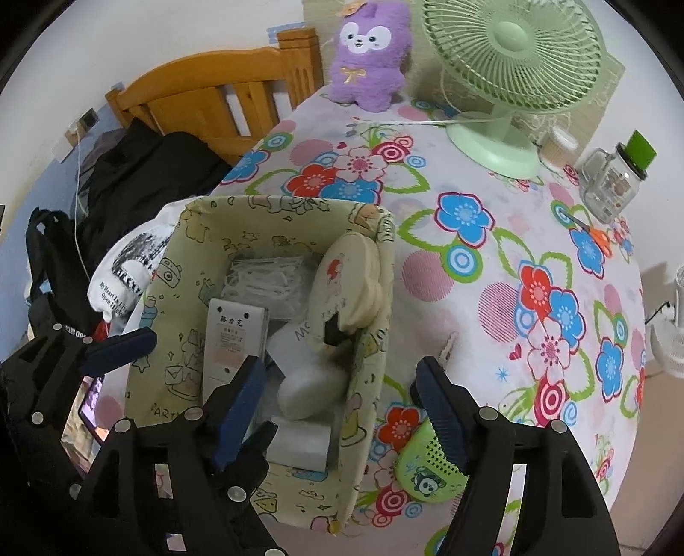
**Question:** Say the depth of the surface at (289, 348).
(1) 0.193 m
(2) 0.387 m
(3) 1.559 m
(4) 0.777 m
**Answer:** (1)

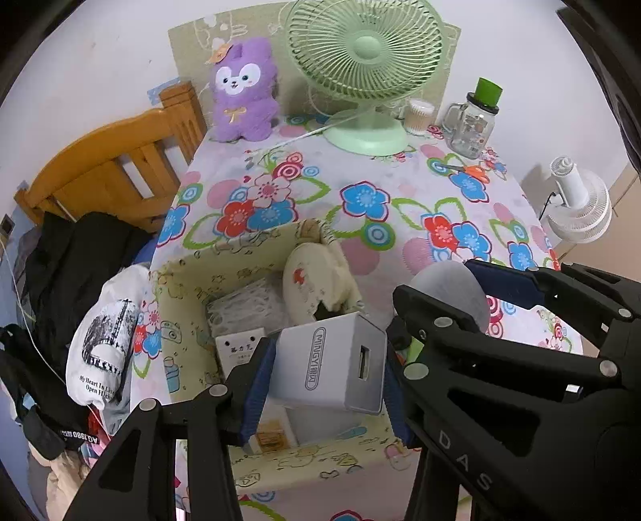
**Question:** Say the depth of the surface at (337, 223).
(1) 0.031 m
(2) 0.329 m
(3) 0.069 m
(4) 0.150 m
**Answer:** (2)

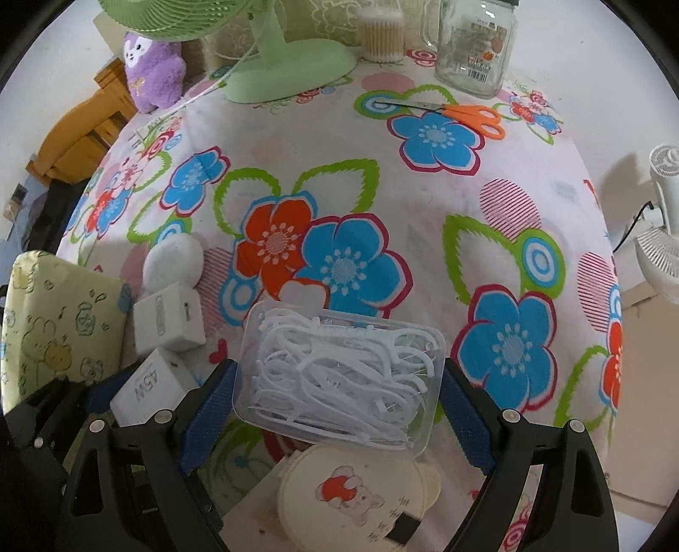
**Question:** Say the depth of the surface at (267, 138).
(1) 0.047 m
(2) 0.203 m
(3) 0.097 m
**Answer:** (2)

